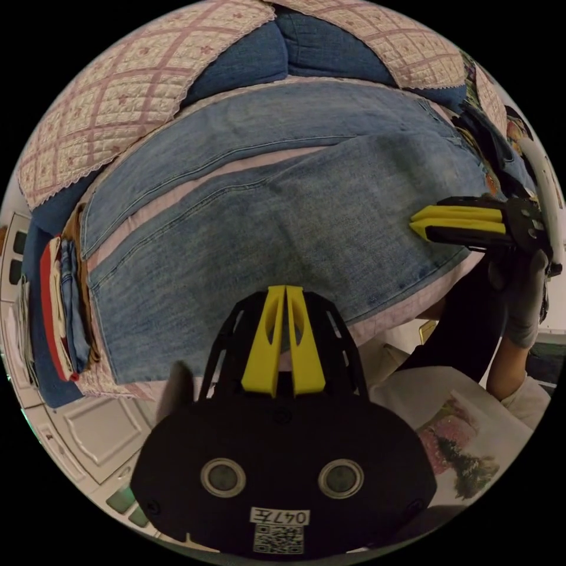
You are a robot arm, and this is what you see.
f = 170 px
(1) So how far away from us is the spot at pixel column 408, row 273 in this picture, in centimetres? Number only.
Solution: 23.0
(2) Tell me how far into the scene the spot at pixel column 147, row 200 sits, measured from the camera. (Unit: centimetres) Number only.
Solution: 24.4
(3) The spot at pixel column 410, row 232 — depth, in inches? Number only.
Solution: 9.2
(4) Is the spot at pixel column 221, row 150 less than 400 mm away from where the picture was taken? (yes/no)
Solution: Yes.
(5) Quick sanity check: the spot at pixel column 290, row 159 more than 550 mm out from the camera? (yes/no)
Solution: No.
